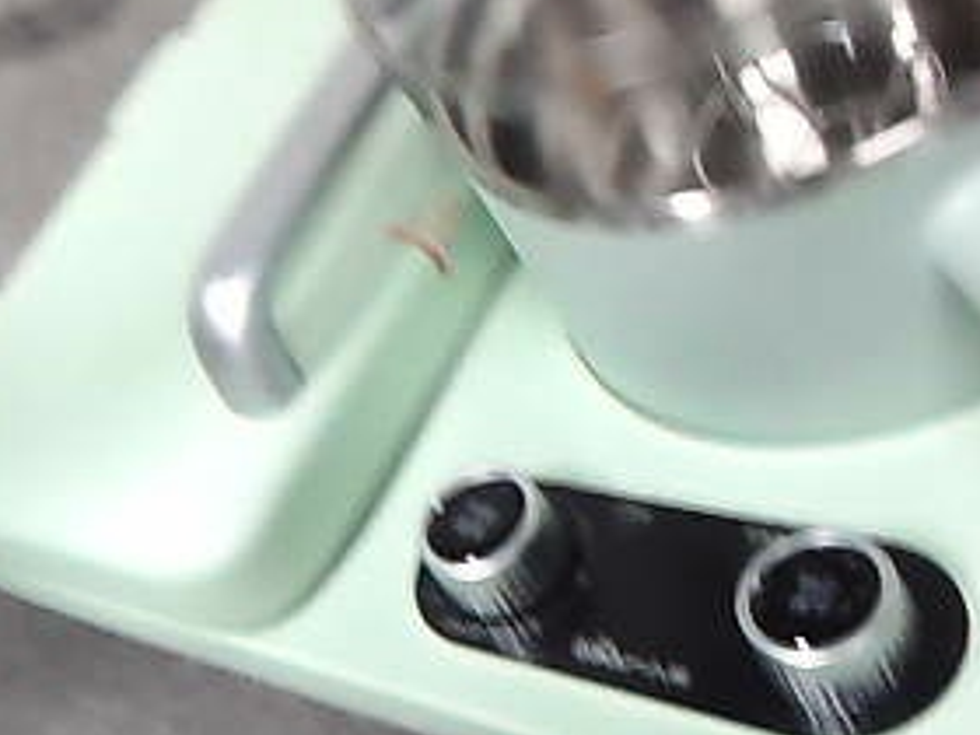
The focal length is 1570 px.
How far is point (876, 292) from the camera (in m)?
0.33
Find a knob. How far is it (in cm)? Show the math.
Pixel: (820, 603)
Opposite edges: (779, 540), (884, 697)
Size in the image = √((884 − 779)² + (697 − 540)²) = 189 px
True size ≈ 3.8 cm
Depth = focal length × true size ÷ size in the image = 1570 × 3.8 ÷ 189 = 31.6 cm
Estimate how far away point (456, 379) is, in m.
0.45
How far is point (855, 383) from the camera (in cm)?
35.0
